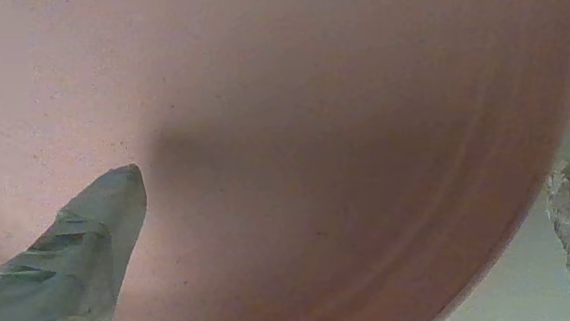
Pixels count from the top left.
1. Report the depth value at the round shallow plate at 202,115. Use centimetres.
15 cm
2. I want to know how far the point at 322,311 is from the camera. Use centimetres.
13 cm
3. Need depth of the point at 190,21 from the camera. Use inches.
6 in
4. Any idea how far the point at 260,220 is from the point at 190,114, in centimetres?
3 cm
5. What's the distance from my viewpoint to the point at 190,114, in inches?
6 in
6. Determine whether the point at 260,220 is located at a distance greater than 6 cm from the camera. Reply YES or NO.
YES
